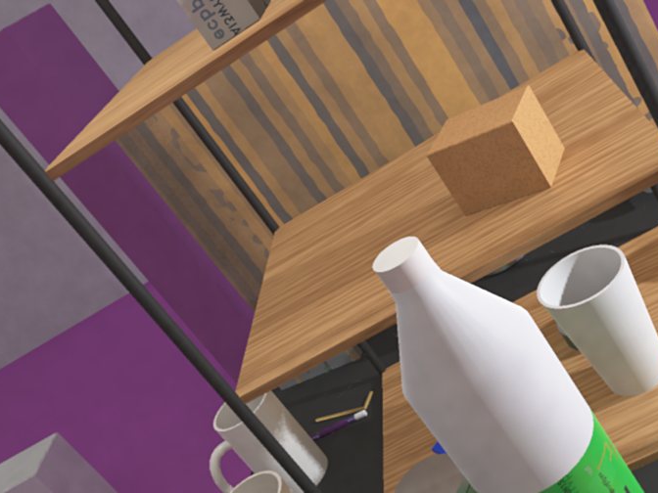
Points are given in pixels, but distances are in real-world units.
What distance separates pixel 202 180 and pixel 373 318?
0.607 meters

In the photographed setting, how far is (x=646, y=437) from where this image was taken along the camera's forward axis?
2.211 ft

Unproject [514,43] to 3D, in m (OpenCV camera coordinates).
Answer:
(0.234, -0.256, 1.069)

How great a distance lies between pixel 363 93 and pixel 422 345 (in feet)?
2.257

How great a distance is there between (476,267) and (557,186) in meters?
0.091

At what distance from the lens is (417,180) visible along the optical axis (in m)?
0.795

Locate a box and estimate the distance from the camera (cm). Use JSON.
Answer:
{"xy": [497, 152], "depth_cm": 62.3}

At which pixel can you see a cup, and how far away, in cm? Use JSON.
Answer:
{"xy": [605, 318], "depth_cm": 67.4}

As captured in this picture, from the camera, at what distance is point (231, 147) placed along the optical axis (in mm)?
1154

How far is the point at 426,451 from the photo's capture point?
0.829 meters

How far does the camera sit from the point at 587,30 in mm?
1057

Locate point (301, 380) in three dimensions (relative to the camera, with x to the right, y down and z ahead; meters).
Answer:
(-0.036, 0.174, 1.109)

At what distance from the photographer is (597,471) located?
0.497m

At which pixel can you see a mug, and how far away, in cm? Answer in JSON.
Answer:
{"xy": [256, 451], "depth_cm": 88.0}

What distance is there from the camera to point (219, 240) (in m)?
1.218

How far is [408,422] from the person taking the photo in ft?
2.905

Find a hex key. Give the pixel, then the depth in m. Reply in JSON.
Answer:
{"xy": [347, 412], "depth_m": 0.981}

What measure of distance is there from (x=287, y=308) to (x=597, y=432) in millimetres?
306
